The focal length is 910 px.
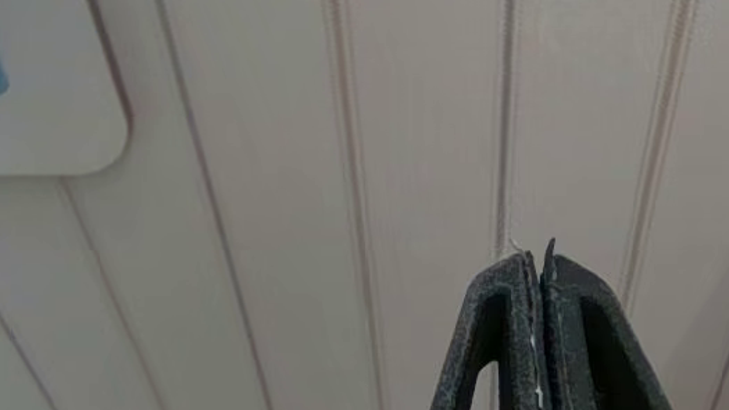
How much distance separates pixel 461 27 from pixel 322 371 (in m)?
0.433

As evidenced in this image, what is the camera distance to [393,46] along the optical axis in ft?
2.251

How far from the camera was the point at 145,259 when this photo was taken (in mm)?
862

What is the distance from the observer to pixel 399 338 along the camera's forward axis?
91.6 centimetres

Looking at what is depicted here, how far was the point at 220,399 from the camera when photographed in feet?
3.296

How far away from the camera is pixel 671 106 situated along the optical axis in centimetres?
69.7

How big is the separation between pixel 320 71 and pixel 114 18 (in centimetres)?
14.7

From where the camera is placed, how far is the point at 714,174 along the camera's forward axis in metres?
0.738

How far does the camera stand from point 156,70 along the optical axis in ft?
2.358

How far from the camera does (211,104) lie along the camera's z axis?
2.410ft

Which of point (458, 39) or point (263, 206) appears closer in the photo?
point (458, 39)

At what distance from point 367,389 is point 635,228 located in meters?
0.349

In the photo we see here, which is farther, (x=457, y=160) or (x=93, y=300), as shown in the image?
(x=93, y=300)

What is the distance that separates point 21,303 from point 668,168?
2.018 ft

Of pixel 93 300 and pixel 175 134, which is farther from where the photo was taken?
pixel 93 300

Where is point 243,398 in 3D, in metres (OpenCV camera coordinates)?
(-0.131, 0.211, 1.002)

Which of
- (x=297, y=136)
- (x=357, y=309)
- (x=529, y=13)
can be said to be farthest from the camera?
(x=357, y=309)

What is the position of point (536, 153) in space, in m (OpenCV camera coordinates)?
(0.139, -0.041, 0.740)

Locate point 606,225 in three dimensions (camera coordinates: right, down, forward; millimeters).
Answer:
(210, 18, 786)

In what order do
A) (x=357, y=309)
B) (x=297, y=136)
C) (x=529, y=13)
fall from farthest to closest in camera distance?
(x=357, y=309) > (x=297, y=136) > (x=529, y=13)

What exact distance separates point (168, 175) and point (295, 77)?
0.500 ft

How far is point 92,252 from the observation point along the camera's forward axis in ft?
2.813

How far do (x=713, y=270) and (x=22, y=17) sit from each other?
595 millimetres
